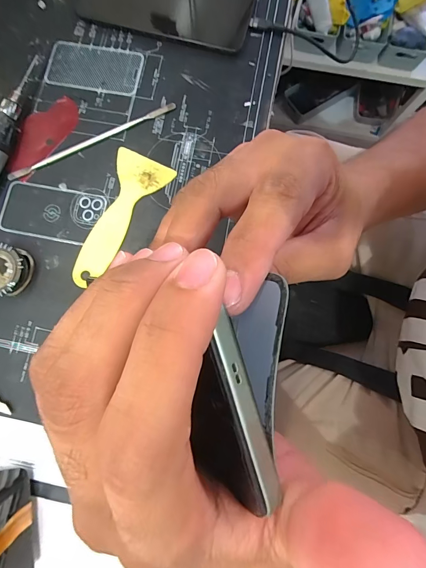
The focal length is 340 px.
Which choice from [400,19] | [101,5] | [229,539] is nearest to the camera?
[229,539]

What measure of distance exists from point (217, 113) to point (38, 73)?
0.565 feet

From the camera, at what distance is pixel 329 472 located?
0.449 m

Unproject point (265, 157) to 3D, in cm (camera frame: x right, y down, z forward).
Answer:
(2.5, -6.3, 15.8)

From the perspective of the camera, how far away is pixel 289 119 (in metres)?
1.041

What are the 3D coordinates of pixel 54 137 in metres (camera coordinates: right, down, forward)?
(-0.144, -0.135, 0.288)

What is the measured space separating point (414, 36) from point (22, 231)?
0.915 m

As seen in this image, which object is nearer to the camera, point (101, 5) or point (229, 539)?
point (229, 539)

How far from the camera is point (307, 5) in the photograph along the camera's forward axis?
0.703 m

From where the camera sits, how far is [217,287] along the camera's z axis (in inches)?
3.51

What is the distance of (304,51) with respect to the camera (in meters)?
0.772

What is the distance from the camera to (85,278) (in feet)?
0.929

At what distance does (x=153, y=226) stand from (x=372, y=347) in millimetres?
373

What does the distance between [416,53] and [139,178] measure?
0.830 metres

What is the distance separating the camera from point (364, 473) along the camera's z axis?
44.5 cm

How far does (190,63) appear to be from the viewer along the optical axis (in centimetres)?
28.9

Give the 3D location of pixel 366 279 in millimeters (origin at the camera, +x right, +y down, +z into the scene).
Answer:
(225, -11, 503)

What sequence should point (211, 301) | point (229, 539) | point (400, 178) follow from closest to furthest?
1. point (211, 301)
2. point (229, 539)
3. point (400, 178)

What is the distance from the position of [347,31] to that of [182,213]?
2.881 feet

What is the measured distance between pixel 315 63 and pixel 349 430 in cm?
80.7

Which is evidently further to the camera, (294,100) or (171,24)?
(294,100)

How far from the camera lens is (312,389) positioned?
1.625 feet

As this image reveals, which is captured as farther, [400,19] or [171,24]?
[400,19]
